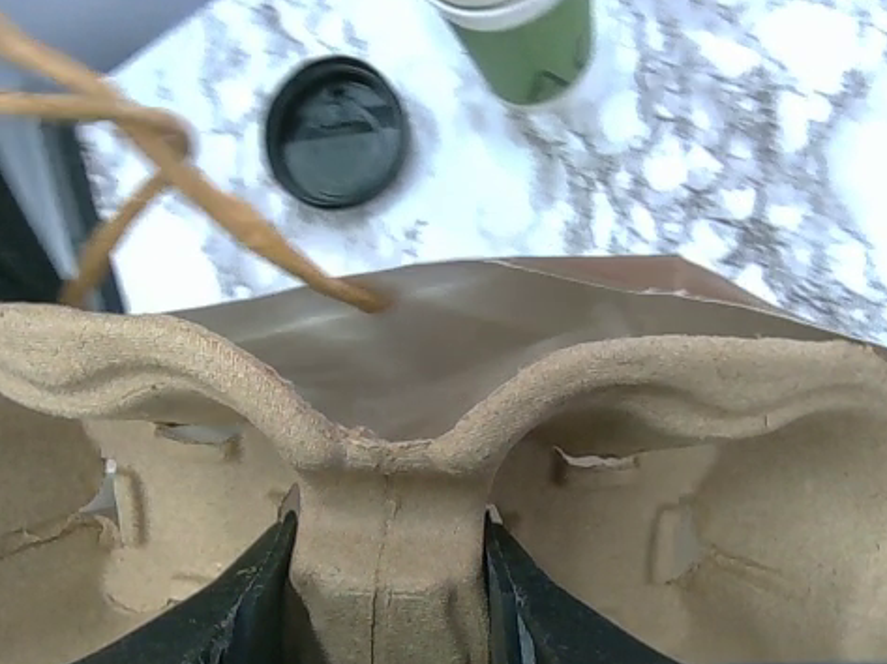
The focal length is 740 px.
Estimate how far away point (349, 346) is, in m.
0.266
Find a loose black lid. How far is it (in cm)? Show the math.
Location: (336, 132)
Edge pixels: (336, 57), (336, 209)
Span in pixels = 209 - 57 = 152 px
Physical span ≈ 9.6 cm
Distance = focal length * physical span / span in pixels = 740 * 9.6 / 152 = 46.7 cm
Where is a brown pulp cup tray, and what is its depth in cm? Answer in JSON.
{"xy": [389, 606], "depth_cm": 11.4}
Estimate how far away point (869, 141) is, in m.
0.376
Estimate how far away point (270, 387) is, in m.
0.110
